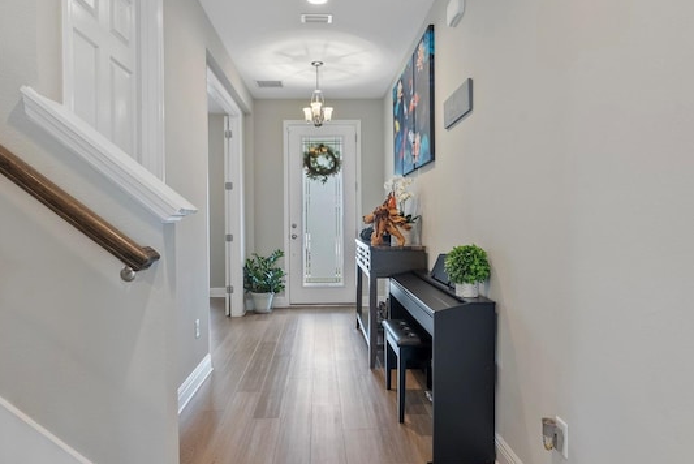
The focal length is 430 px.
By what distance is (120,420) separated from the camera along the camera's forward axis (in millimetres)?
1332

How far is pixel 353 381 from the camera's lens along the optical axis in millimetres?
3010

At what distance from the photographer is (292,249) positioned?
5496mm

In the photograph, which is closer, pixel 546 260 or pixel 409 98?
pixel 546 260

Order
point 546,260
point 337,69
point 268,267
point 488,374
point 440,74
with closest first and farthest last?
point 546,260 → point 488,374 → point 440,74 → point 337,69 → point 268,267

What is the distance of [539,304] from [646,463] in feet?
1.94

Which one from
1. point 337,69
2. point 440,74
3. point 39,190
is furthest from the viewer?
point 337,69

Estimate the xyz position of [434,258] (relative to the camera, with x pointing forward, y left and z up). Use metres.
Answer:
(3.21, -0.64, -0.19)

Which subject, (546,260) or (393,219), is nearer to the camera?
(546,260)

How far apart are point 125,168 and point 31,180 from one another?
27 centimetres

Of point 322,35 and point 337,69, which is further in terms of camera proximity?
point 337,69

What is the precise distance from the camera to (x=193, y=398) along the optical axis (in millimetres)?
2711

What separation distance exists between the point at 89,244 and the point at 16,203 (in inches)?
9.8

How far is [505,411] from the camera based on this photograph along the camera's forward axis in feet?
6.34

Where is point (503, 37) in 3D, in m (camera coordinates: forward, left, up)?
(1.92, -0.69, 0.86)

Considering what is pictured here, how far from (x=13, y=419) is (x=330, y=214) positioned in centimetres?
439

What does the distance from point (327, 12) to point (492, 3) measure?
60.1 inches

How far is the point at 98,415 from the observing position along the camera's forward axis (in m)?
1.33

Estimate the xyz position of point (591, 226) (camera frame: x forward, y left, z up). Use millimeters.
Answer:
(1318, -726, 18)

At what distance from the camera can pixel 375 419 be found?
8.04ft

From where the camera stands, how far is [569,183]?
56.3 inches

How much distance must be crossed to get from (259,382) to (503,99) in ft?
7.64

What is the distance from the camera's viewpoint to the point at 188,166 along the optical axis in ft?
9.17
